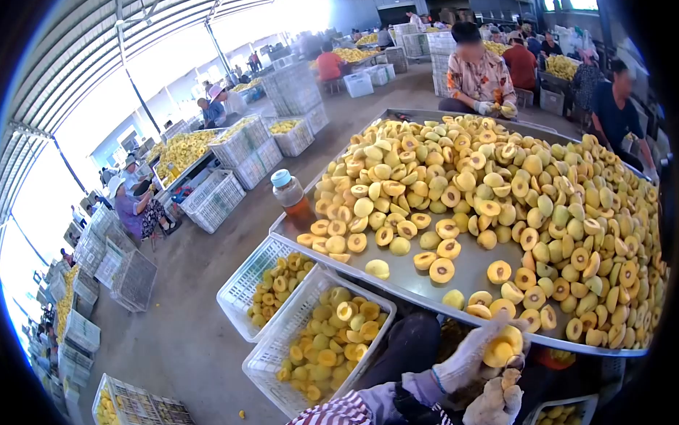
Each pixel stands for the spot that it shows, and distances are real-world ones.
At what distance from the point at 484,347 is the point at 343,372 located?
2.075 feet

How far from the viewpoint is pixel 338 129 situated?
238.1 centimetres

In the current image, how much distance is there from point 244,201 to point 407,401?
200.9cm

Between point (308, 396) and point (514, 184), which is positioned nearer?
point (514, 184)

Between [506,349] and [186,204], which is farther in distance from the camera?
[186,204]

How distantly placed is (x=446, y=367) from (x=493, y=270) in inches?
14.51

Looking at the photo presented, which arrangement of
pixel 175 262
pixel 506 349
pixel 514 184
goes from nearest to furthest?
pixel 506 349 → pixel 514 184 → pixel 175 262

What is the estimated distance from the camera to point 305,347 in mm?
773

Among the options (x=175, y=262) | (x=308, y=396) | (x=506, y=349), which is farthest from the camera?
(x=175, y=262)

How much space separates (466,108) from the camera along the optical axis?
3.629ft

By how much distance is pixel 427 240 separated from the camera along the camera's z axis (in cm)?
64.7

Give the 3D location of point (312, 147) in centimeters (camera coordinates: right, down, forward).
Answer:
(-30.4, -71.8, 240.9)

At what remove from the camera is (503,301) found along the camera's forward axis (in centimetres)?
41.8

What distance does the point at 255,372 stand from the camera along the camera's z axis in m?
0.654

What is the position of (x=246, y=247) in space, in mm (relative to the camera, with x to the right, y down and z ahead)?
(-716, 273, 1619)

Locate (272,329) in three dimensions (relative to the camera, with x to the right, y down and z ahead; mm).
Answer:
(-249, 437, 726)

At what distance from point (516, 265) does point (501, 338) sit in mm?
501

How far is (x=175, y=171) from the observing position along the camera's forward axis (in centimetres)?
176.0

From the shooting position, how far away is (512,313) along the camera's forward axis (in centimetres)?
37.9

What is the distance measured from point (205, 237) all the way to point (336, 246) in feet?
5.612

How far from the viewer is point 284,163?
2168 millimetres

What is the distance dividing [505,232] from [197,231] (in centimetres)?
241.6
